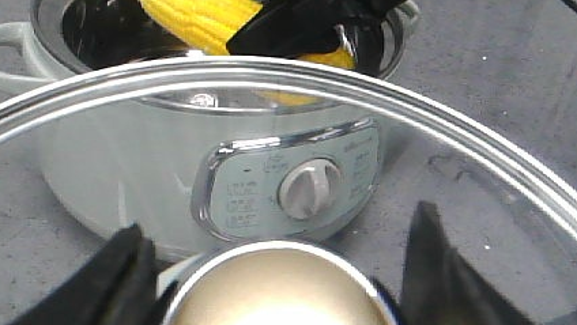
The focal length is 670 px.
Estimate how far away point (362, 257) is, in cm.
45.3
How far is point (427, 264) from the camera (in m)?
0.109
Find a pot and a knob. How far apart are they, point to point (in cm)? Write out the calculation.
Pot: at (260, 162), depth ~ 35.5 cm
Knob: at (309, 188), depth ~ 37.1 cm
Gap across the image ~ 3.1 cm
Depth gap = 37.1 - 35.5 = 1.6 cm
Straight-line distance = sqrt(gap across the image**2 + depth gap**2) = sqrt(3.1**2 + 1.6**2) = 3.5 cm
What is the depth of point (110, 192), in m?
0.385
